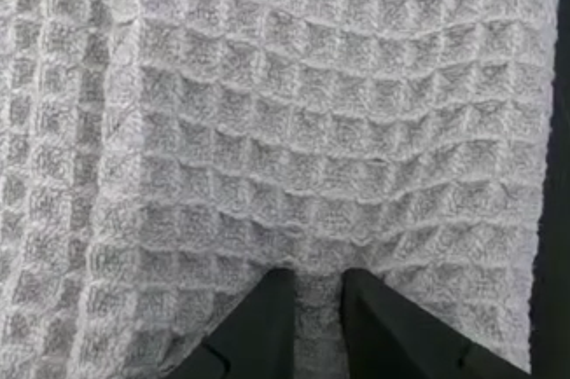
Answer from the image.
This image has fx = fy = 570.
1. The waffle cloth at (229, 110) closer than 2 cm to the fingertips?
no
